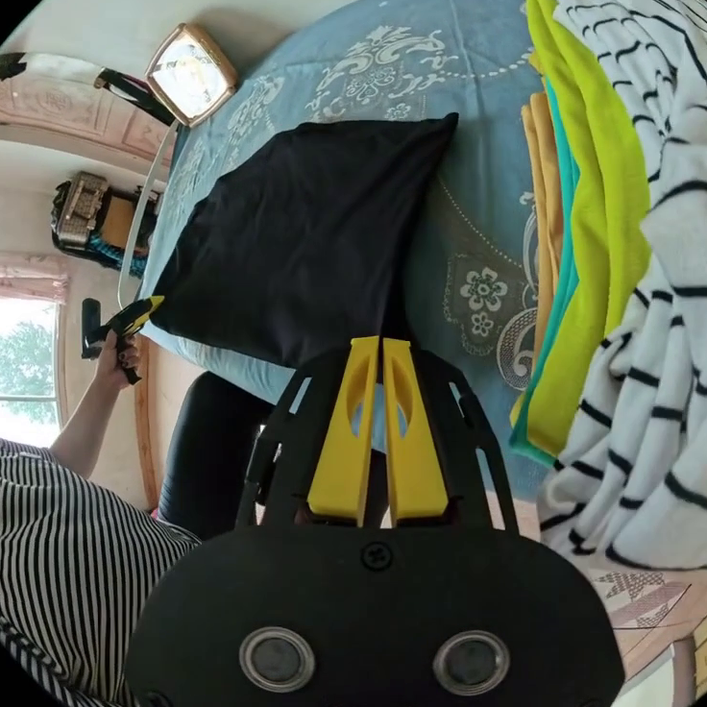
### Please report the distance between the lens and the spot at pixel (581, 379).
0.082 meters

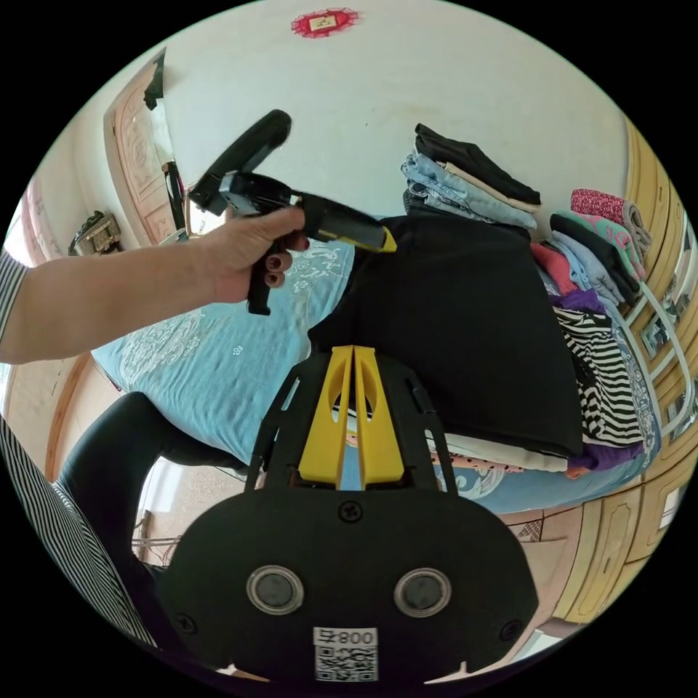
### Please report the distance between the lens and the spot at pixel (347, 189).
0.806 meters

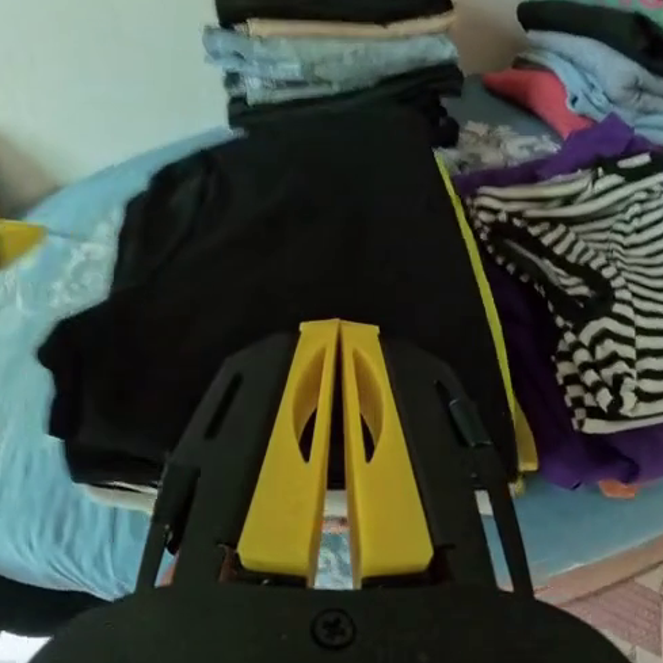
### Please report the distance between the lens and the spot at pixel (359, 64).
0.515 meters

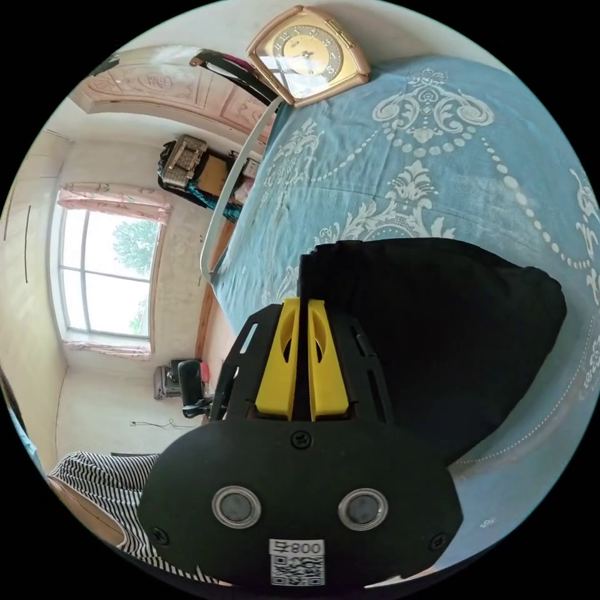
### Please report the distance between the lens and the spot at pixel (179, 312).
2.840 meters

